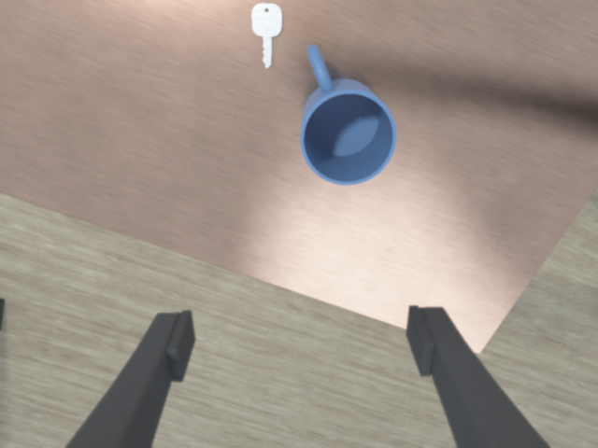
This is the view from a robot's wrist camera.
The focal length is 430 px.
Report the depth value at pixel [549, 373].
1.67 meters

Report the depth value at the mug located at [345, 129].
0.41 meters

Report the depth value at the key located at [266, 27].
0.38 meters

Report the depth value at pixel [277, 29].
0.38 meters

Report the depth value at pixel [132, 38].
0.39 meters

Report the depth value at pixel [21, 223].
1.48 meters

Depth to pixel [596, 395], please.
1.70 meters

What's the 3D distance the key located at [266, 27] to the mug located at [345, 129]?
0.12 meters

